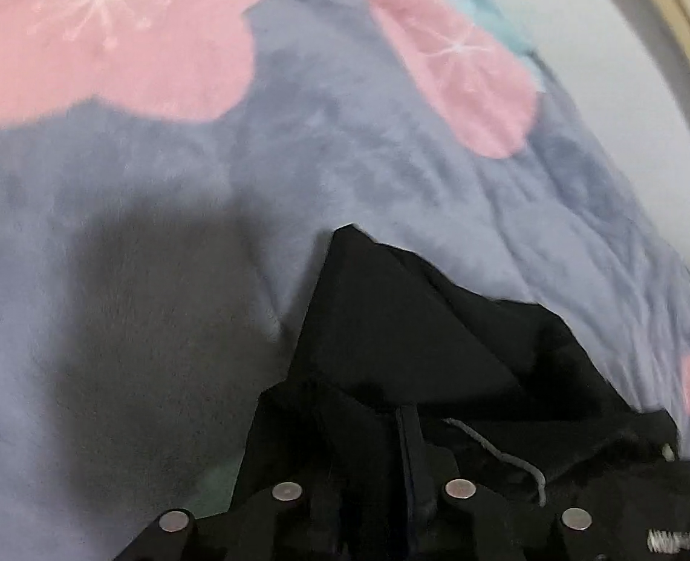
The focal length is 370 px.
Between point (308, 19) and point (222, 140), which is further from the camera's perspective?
point (308, 19)

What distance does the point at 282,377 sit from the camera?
0.152 metres

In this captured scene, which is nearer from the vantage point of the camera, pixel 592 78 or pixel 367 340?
pixel 367 340

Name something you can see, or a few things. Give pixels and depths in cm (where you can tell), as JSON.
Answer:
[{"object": "white wall", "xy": [597, 29]}, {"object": "grey-blue plush blanket", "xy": [143, 247], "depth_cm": 13.4}, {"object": "black garment", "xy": [433, 344], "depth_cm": 17.5}]

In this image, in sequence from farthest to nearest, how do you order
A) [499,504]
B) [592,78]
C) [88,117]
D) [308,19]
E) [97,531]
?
[592,78] → [308,19] → [88,117] → [97,531] → [499,504]

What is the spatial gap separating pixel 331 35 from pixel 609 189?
1.214 feet

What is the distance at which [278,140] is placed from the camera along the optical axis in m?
0.179

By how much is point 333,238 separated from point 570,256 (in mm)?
269

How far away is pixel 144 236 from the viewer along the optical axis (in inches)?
5.30

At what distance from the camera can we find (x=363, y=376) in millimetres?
153

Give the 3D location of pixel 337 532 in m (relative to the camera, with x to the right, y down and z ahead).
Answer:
(-0.003, 0.054, 0.067)

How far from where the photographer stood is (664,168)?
0.415 m

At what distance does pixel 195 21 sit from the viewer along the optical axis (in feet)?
0.546

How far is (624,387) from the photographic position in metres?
0.325

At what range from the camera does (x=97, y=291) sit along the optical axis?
120 mm

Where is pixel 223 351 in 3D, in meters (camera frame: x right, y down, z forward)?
(-0.049, 0.028, 0.142)

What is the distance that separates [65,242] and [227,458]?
107 mm

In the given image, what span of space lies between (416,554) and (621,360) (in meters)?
0.410
